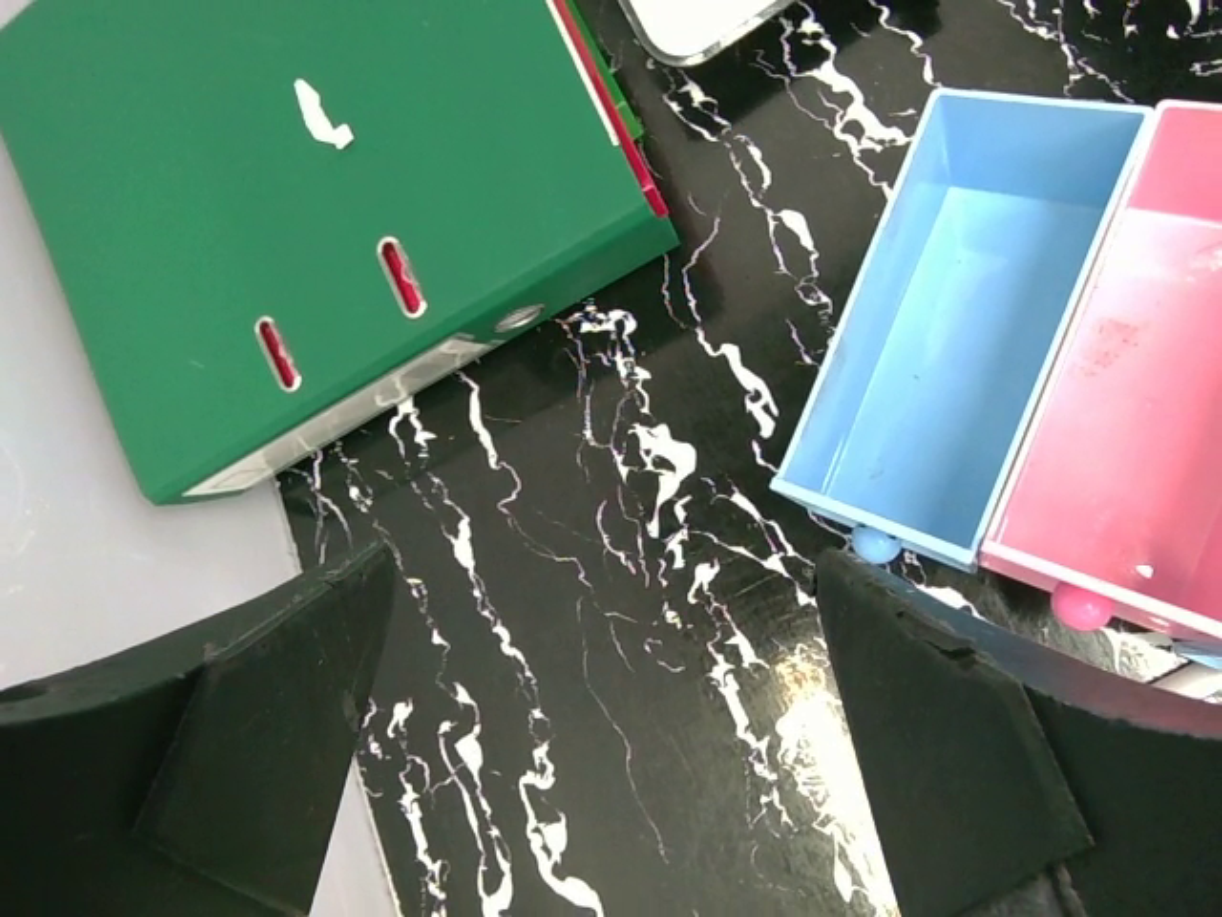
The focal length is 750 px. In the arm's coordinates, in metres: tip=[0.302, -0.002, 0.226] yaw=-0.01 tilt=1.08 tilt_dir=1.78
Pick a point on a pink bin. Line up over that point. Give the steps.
Pink bin: at (1110, 511)
Going straight down, the gripper lands at: (782, 582)
Offset right in the picture ≈ 0.134 m
Offset up in the picture ≈ 0.030 m
Picture right, in the arm's axes = (cos(yaw), sin(yaw)) = (cos(-0.01), sin(-0.01)) = (1.000, -0.010)
Picture up, in the arm's axes = (-sin(yaw), cos(yaw)) = (0.010, 1.000)
Move = offset right * picture right + offset up * picture up = 0.134 * (1.000, -0.010) + 0.030 * (0.010, 1.000) = (0.134, 0.029) m
Target = tip + move = (0.302, -0.002) + (0.134, 0.029) = (0.436, 0.027) m
Length of the move = sqrt(0.134^2 + 0.029^2) = 0.137 m
Already lined up (within 0.02 m)? 0.137 >= 0.02, so no
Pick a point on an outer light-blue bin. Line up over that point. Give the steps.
Outer light-blue bin: at (1007, 186)
Going straight down, the gripper lands at: (782, 582)
Offset right in the picture ≈ 0.104 m
Offset up in the picture ≈ 0.172 m
Picture right, in the arm's axes = (cos(yaw), sin(yaw)) = (cos(-0.01), sin(-0.01)) = (1.000, -0.010)
Picture up, in the arm's axes = (-sin(yaw), cos(yaw)) = (0.010, 1.000)
Move = offset right * picture right + offset up * picture up = 0.104 * (1.000, -0.010) + 0.172 * (0.010, 1.000) = (0.106, 0.171) m
Target = tip + move = (0.302, -0.002) + (0.106, 0.171) = (0.408, 0.169) m
Length of the move = sqrt(0.106^2 + 0.171^2) = 0.201 m
Already lined up (within 0.02 m)? 0.201 >= 0.02, so no
